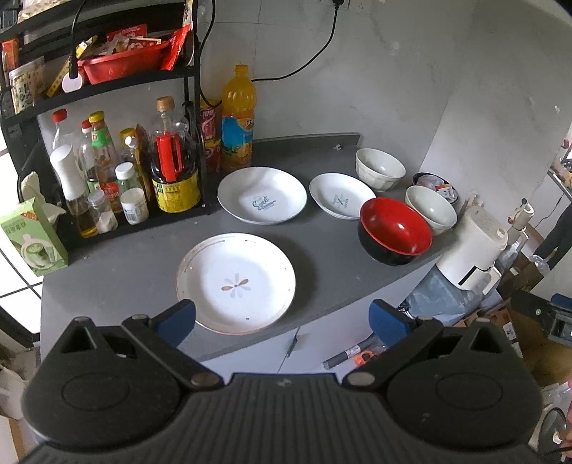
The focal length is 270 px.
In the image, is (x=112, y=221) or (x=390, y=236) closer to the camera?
(x=112, y=221)

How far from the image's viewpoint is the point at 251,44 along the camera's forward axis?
51.4 cm

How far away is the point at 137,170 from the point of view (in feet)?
1.523

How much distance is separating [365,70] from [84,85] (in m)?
0.762

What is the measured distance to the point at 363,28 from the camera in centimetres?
57.4

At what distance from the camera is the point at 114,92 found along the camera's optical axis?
0.442 meters

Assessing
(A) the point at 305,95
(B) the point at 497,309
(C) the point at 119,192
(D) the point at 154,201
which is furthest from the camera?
(B) the point at 497,309

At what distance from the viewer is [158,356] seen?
0.221ft

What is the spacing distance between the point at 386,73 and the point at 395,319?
91.0 cm

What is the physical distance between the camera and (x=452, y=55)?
74.9 centimetres

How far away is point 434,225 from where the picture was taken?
21.66 inches

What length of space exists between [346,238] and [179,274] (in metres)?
0.353

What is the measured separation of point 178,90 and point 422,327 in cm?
64.0

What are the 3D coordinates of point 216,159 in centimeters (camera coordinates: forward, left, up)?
(64.2, 16.7, 19.8)

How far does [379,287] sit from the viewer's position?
1.714 ft

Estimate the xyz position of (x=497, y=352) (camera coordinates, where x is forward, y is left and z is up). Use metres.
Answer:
(0.063, -0.073, -0.039)

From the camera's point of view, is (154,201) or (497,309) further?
(497,309)

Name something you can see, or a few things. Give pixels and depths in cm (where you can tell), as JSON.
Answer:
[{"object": "smaller white plate", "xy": [340, 195], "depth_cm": 67.1}, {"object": "green carton", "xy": [30, 236]}, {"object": "white flower plate", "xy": [235, 282], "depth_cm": 45.8}, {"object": "grey counter", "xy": [135, 264], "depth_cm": 45.7}, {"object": "orange drink bottle", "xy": [237, 118], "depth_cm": 56.6}]
